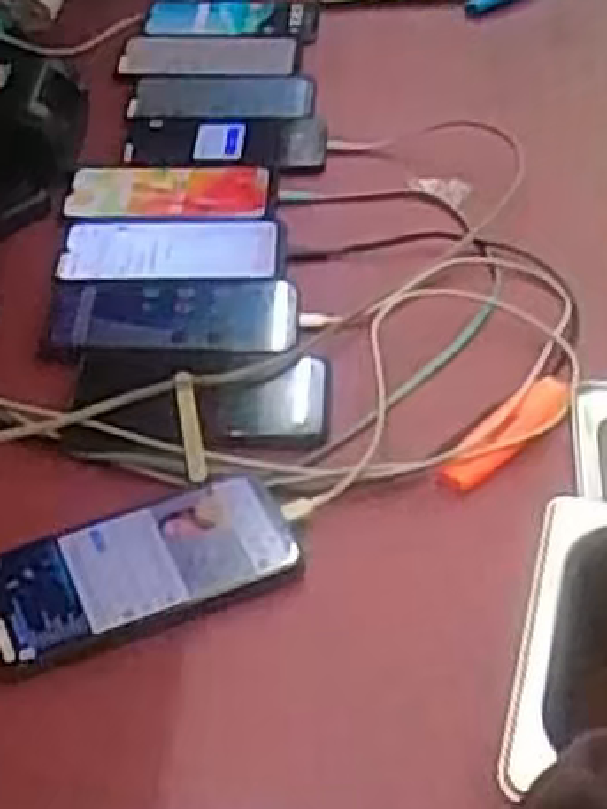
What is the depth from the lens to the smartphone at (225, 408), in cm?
81.4
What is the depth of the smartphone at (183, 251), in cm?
95.2
